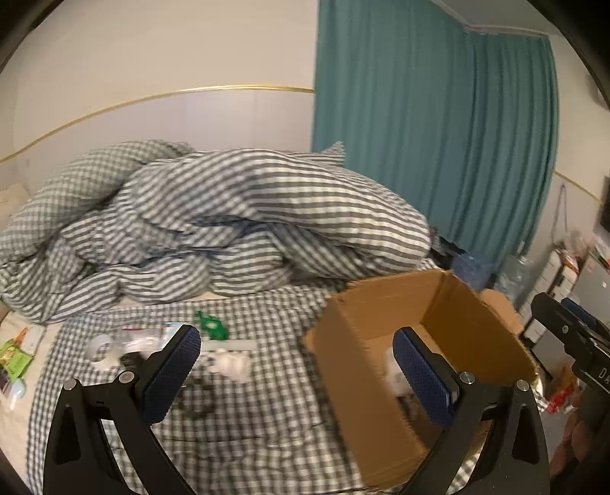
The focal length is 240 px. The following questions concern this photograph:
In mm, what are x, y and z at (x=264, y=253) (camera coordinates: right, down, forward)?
(-69, -16, 510)

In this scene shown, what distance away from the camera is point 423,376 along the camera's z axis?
7.5cm

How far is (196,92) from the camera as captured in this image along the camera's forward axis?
919mm

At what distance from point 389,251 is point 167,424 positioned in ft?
1.562

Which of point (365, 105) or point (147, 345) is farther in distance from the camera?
point (365, 105)

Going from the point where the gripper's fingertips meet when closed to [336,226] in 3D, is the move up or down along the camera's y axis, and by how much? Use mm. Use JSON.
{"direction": "up", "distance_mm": 93}

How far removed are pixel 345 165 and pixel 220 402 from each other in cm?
151.9

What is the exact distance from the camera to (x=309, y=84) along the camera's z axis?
1.063 m

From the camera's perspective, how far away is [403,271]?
0.421 m

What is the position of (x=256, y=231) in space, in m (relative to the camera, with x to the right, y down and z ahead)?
(-0.088, -0.066, 0.515)

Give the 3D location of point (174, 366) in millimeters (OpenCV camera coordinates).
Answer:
(-50, 43, 80)

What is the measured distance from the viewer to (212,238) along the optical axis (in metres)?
0.463

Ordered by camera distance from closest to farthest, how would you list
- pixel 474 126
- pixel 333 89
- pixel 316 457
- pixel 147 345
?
pixel 316 457
pixel 147 345
pixel 333 89
pixel 474 126

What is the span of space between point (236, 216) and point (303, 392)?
0.353 metres

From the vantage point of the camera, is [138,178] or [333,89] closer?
[138,178]

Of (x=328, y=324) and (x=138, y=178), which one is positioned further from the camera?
(x=138, y=178)

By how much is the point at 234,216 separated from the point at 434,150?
1.926m

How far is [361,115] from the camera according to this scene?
129.9 cm

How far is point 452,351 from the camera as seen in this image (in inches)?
14.41

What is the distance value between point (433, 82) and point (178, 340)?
85.88 inches

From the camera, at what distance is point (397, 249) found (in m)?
0.391

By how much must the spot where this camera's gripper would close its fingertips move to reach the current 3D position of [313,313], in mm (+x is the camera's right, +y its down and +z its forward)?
(38, 78, 367)

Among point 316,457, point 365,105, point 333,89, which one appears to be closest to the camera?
point 316,457

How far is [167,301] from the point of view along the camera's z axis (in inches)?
19.32

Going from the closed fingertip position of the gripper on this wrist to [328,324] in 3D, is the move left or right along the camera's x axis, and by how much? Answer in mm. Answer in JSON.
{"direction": "right", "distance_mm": 47}

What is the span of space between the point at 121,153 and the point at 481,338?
85.6 cm

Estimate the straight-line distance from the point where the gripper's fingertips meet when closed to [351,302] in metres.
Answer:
0.253
